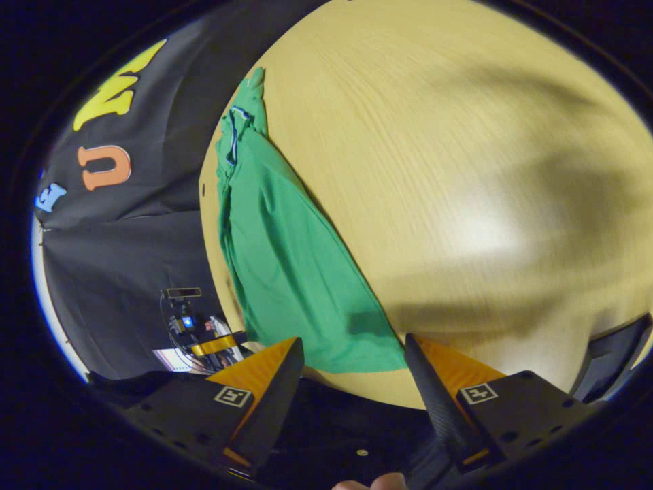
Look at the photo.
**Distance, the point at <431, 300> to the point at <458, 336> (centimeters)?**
3.4

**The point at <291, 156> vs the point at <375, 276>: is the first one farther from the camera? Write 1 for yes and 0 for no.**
1

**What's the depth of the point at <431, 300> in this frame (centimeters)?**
12.5

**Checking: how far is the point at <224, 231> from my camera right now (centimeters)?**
40.4

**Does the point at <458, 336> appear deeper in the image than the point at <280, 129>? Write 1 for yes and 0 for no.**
0

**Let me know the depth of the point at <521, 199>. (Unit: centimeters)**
7.5

